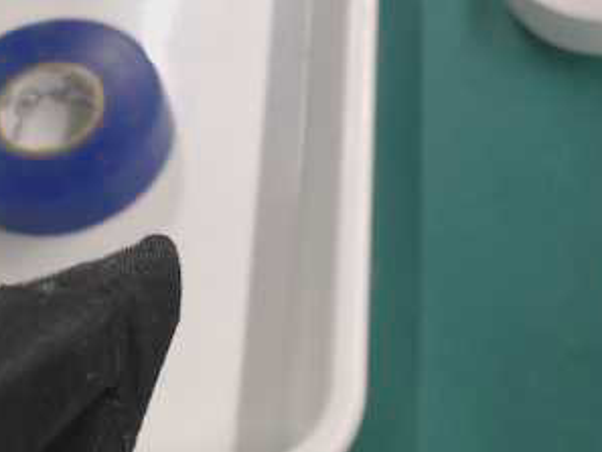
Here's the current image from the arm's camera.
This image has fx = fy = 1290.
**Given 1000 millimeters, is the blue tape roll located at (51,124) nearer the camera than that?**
yes

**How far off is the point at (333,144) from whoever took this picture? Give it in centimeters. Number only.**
39.2

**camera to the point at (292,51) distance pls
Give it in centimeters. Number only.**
45.2

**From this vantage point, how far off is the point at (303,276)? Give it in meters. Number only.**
0.404

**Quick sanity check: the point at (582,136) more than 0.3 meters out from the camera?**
yes

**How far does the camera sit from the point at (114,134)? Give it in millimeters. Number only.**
414

